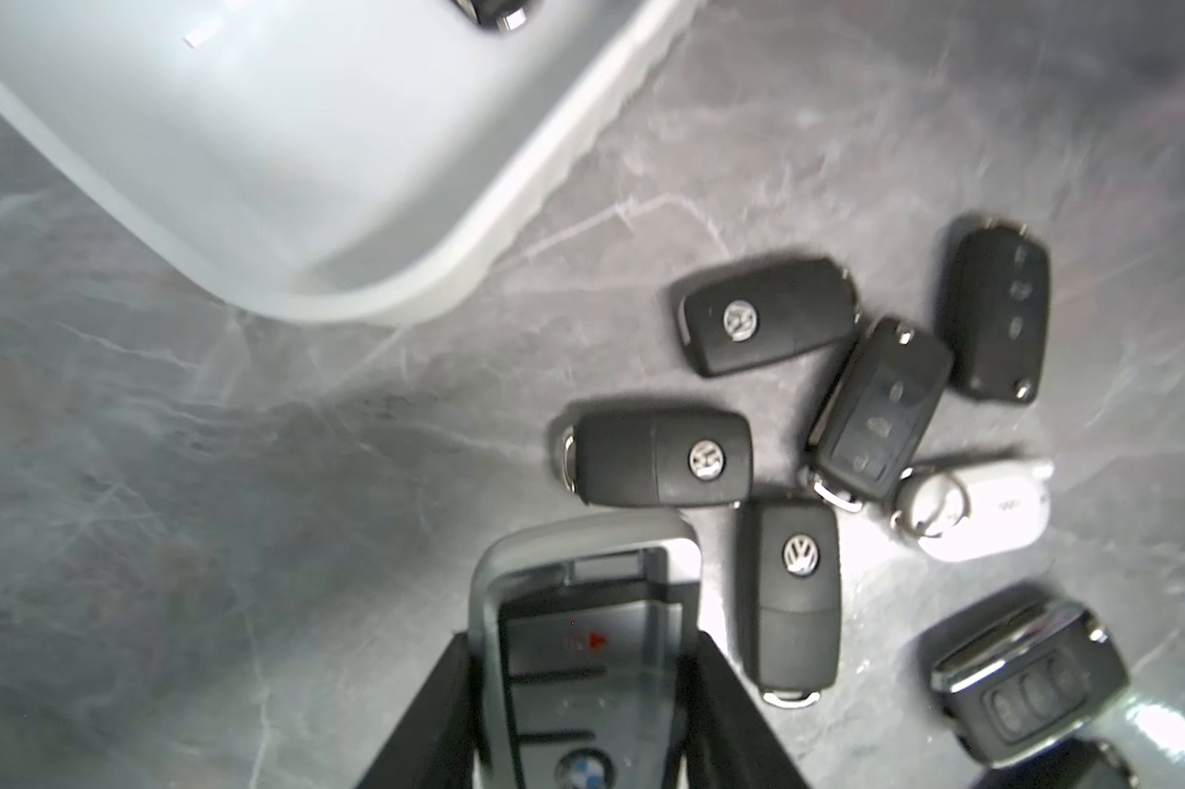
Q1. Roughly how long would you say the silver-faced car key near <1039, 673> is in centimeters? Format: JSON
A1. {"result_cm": 6.4}

